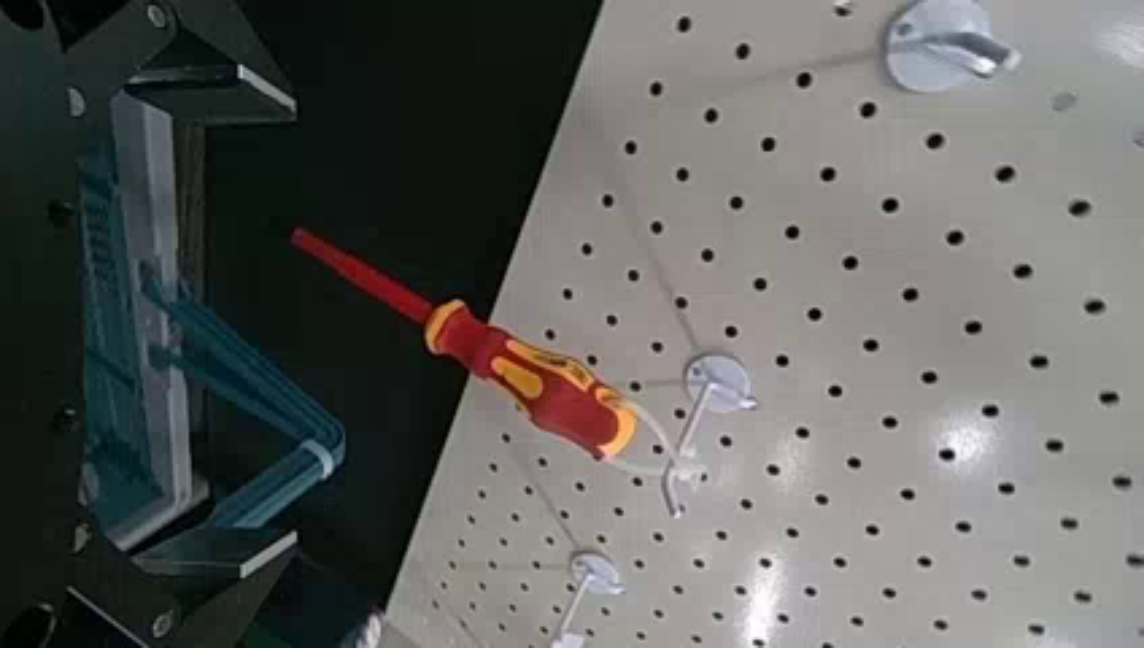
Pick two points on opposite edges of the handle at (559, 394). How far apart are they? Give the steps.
True size: about 9.8 cm
Edges: (428, 326), (631, 432)
Size in pixels = sqrt((631 - 428)^2 + (432 - 326)^2) = 229 px
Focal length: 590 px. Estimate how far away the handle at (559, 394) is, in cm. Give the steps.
Distance = focal length * true size / size in pixels = 590 * 9.8 / 229 = 25.2 cm
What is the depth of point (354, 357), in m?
0.45
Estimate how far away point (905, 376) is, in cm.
27.1
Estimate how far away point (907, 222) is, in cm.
24.9
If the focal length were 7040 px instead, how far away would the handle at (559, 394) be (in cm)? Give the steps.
Distance = focal length * true size / size in pixels = 7040 * 9.8 / 229 = 301.3 cm
